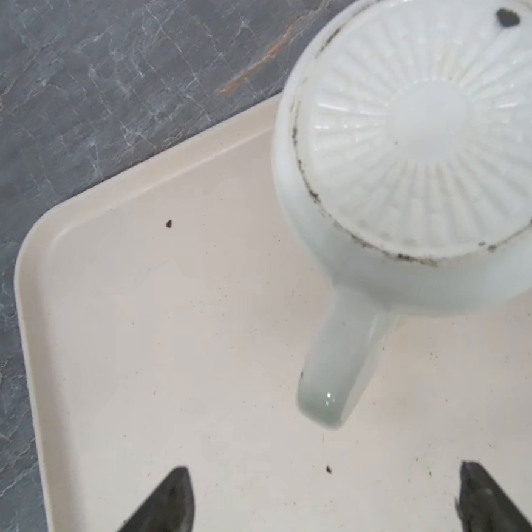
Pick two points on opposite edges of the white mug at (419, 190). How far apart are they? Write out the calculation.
Real size ≈ 8.5 cm
Edges: (311, 41), (500, 302)
Size in the image = sqrt((500 - 311)^2 + (302 - 41)^2) = 322 px
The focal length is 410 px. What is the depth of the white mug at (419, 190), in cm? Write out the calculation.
Distance from the camera = focal length * real size / size in the image = 410 * 8.5 / 322 = 10.8 cm
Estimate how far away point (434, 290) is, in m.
0.102
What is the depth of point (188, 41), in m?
0.242
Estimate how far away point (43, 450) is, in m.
0.198
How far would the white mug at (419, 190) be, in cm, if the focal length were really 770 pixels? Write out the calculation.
Distance from the camera = focal length * real size / size in the image = 770 * 8.5 / 322 = 20.3 cm
